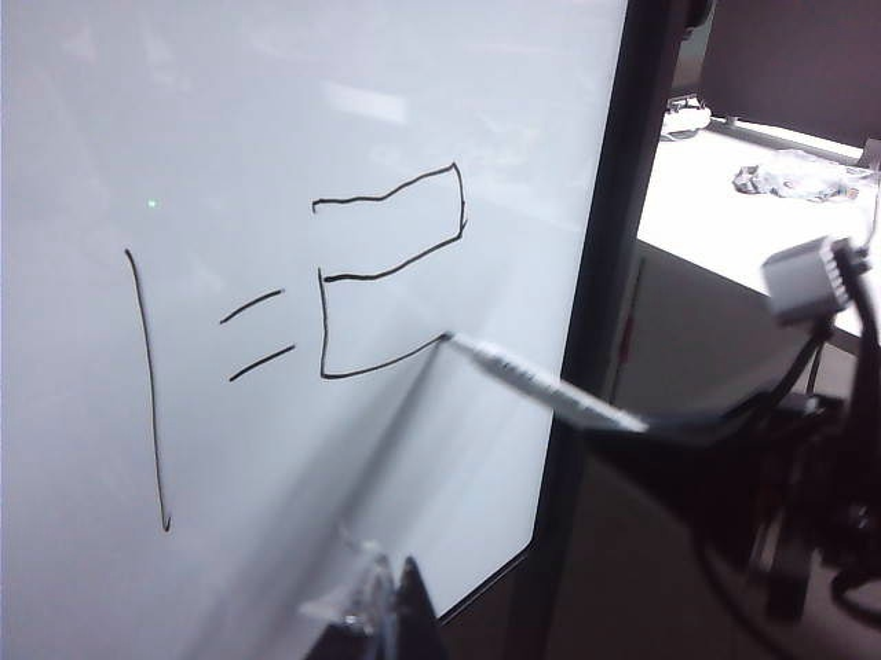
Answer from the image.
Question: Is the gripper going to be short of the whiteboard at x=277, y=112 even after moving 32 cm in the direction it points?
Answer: no

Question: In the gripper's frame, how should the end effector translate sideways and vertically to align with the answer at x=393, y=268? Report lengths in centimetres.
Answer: left 2.0 cm; down 3.6 cm

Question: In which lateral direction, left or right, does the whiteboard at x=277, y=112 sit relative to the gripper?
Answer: left

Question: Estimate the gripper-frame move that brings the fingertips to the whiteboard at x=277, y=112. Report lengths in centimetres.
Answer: left 5.3 cm; up 4.0 cm; forward 16.3 cm

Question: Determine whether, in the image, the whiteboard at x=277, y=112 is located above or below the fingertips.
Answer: above

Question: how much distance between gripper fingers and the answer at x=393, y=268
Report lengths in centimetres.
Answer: 20.7 cm

